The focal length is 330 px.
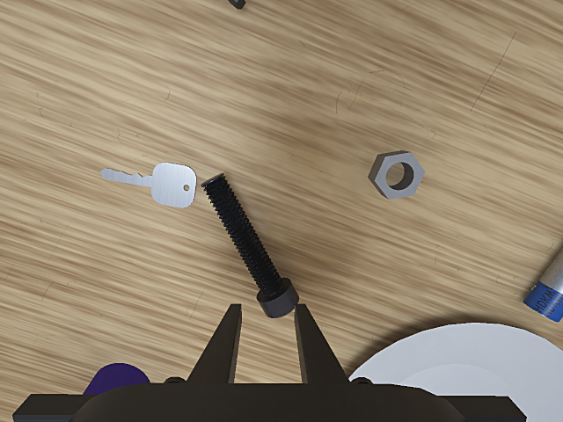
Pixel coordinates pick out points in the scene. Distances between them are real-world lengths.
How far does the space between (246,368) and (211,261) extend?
0.289 feet

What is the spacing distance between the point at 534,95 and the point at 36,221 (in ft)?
1.032

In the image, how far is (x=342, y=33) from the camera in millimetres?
186

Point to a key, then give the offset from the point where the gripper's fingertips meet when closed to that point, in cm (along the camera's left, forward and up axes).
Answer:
[162, 183], offset (6.9, 8.6, 5.2)

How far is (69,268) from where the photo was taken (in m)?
0.213

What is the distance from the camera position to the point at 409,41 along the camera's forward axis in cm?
18.9

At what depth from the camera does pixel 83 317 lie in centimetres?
22.3

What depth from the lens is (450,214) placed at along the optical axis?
0.217 meters

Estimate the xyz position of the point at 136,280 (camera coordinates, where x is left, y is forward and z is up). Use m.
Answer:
(0.098, 0.218, -0.048)

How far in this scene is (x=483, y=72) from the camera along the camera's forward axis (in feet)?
0.641

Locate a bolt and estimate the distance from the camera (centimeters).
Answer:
[252,251], 19.7 centimeters

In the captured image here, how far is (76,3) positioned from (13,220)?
0.136 metres

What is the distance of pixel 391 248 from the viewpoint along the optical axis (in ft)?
0.726

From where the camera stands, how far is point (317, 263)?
0.726 ft

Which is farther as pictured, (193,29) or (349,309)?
(349,309)

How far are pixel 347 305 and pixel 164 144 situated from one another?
161 millimetres

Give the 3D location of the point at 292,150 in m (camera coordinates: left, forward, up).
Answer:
(-0.006, 0.201, 0.037)

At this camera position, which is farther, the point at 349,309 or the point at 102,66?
the point at 349,309

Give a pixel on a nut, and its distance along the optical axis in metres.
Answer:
[405, 182], 0.202 metres
